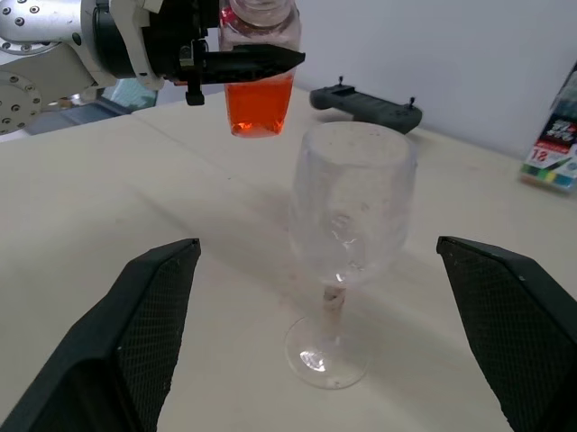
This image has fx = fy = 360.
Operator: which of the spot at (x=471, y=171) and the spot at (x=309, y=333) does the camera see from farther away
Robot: the spot at (x=471, y=171)
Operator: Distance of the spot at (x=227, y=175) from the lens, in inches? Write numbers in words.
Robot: twenty inches
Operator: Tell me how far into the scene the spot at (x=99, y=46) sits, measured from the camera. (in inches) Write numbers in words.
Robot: ten inches
